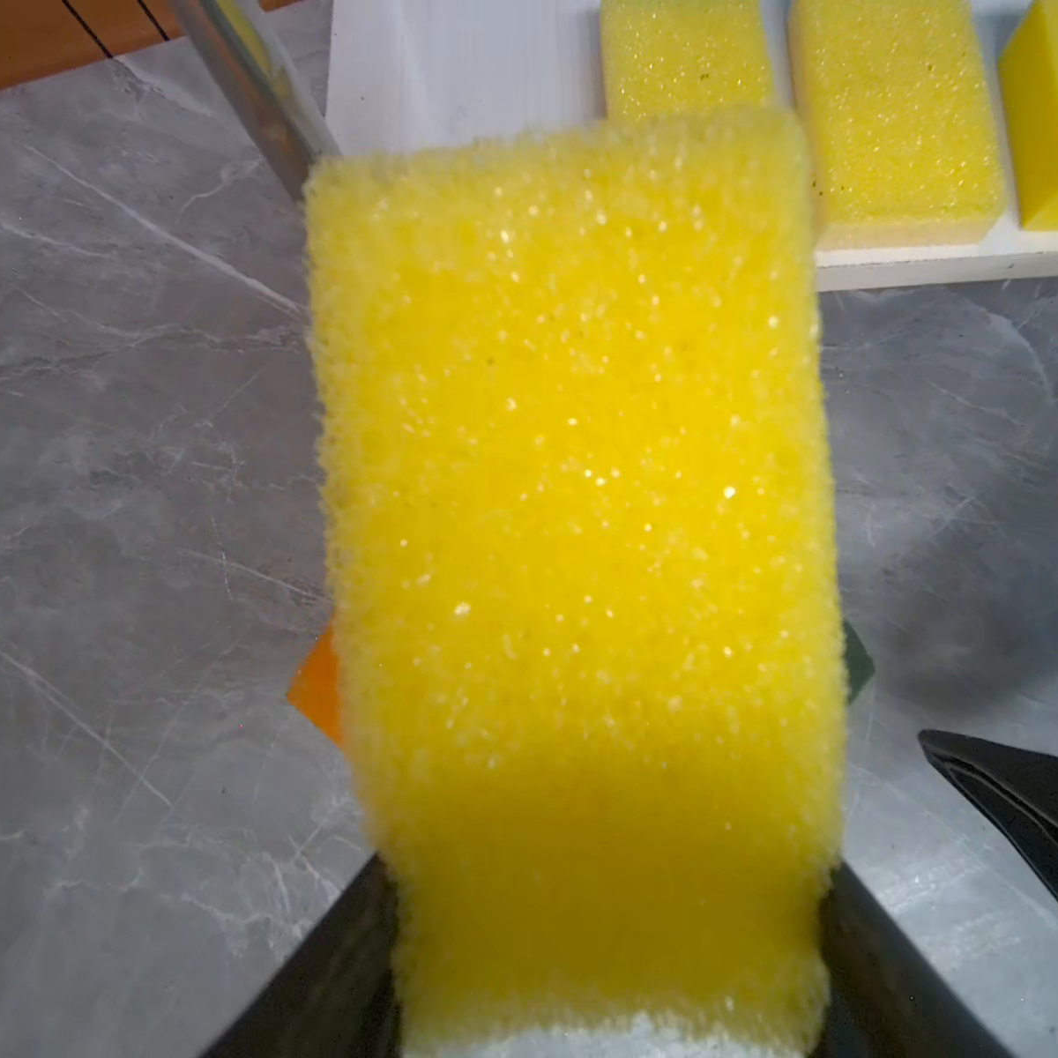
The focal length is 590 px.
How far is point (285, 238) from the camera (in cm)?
33.1
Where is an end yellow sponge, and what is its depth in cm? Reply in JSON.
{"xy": [681, 49], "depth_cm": 24.4}
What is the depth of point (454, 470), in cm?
7.3
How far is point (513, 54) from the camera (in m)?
0.273
